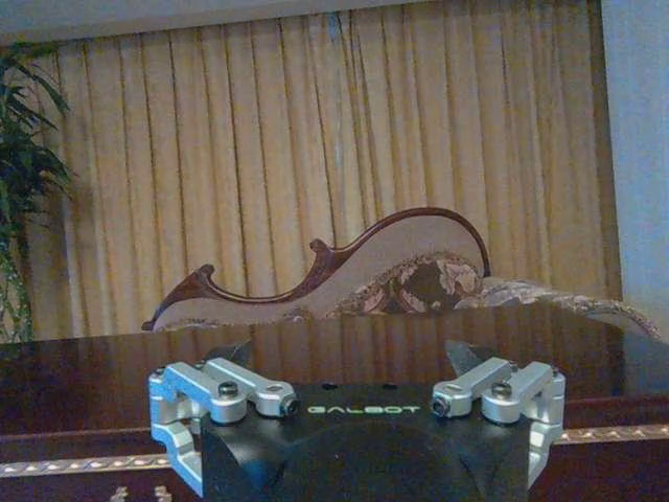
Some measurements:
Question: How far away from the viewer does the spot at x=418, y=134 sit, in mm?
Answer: About 2488mm.

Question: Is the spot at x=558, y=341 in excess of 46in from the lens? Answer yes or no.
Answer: No.

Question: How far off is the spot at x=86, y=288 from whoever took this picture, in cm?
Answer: About 256.3cm.

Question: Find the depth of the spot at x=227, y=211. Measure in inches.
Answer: About 99.2in.

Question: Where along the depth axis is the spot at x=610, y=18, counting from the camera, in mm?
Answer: About 1984mm.

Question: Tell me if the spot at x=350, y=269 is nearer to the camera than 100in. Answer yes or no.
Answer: Yes.

